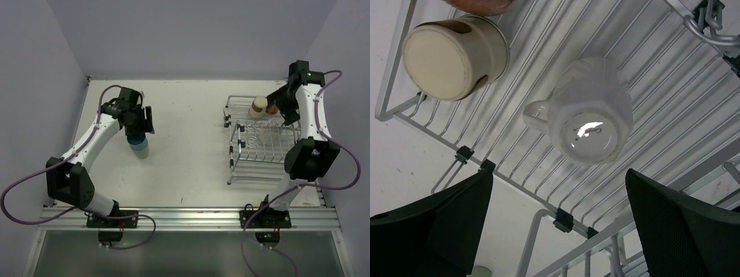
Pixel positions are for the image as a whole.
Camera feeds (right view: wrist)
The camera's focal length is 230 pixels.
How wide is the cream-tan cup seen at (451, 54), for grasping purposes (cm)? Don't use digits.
Seven centimetres
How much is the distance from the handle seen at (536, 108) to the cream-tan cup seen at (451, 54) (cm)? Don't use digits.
Ten centimetres
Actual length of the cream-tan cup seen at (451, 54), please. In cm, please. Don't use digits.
Eleven centimetres
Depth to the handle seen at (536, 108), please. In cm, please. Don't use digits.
Twenty-seven centimetres
